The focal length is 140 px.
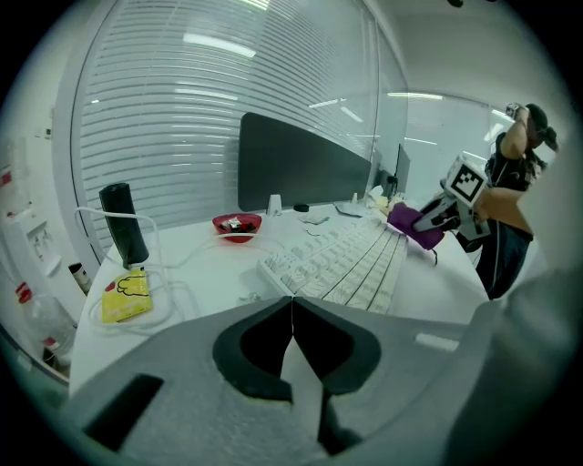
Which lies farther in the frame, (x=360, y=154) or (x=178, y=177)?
(x=360, y=154)

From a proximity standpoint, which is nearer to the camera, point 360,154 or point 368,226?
point 368,226

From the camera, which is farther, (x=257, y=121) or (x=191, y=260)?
(x=257, y=121)

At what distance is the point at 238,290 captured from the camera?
153mm

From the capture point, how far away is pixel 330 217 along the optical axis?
44.6 cm

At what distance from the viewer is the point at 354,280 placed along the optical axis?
0.136 m

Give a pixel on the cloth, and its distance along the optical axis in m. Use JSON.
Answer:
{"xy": [409, 221], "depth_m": 0.267}

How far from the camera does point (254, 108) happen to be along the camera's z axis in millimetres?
293

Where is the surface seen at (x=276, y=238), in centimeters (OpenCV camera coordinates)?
(-3.2, 1.5, 27.6)

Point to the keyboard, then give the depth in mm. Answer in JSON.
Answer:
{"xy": [342, 265], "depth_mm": 155}

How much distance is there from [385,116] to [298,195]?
3.671ft

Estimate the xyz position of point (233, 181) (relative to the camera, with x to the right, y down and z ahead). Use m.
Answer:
(-0.158, -0.135, 0.342)

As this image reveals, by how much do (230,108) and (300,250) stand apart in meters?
0.381

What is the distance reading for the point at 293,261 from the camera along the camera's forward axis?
147mm

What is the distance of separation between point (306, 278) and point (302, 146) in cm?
38.8

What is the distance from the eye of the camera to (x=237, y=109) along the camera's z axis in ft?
0.883

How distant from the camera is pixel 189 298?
127 mm

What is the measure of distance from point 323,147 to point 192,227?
466 mm

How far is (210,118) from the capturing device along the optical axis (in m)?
0.242
